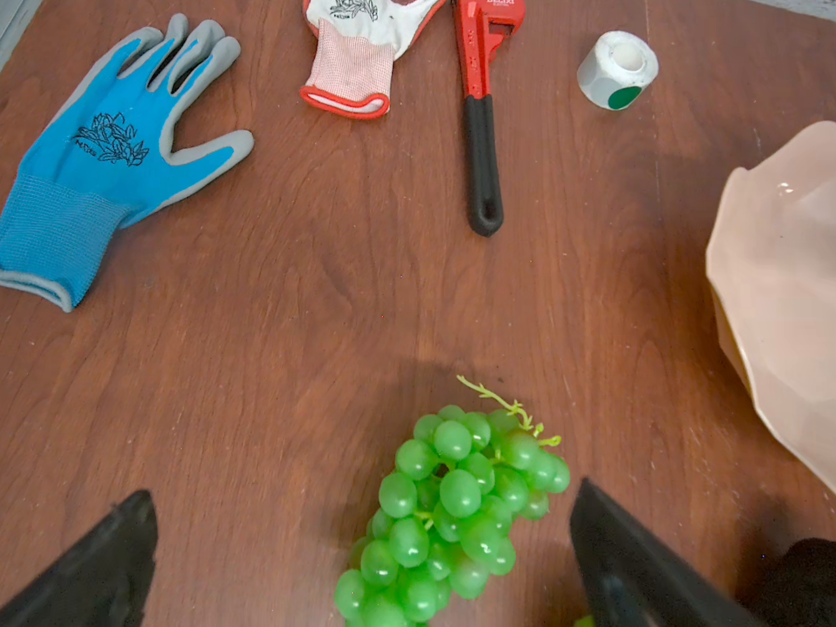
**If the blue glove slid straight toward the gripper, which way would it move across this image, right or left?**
right

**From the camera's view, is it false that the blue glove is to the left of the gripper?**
no

